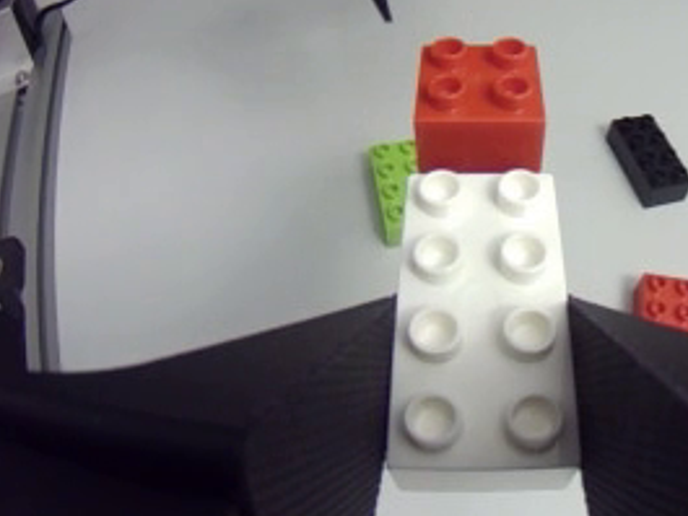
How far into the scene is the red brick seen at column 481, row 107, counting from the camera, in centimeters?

About 14.2 centimeters.

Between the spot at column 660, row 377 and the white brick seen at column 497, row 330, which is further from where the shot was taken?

The white brick seen at column 497, row 330.

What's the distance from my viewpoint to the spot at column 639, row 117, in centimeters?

About 34.5 centimeters.

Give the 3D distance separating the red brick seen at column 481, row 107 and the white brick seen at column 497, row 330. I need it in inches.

About 2.5 inches.

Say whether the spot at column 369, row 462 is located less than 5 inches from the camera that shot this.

Yes.

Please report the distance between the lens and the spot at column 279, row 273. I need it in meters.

About 0.334 meters.

